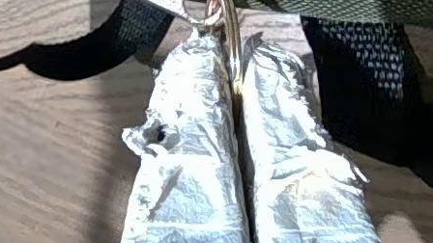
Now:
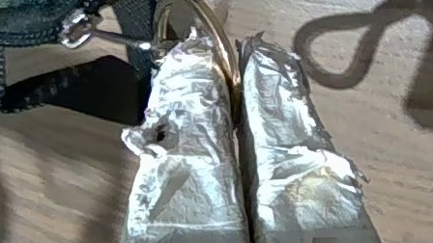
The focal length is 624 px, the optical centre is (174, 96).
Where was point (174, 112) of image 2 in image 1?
on the gripper
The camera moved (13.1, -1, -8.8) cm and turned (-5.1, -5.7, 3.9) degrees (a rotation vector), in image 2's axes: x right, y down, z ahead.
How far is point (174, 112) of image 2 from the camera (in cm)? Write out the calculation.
Match in image 1: it moves with the camera, so can't triangulate
Depth by eye ≈ 10.0 cm
